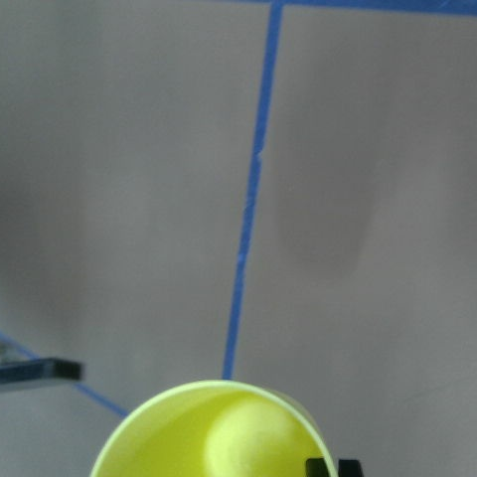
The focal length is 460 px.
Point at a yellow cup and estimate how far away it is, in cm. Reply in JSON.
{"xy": [205, 427], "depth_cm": 20.4}
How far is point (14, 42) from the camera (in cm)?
43.8
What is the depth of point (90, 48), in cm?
39.1
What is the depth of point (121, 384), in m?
0.470
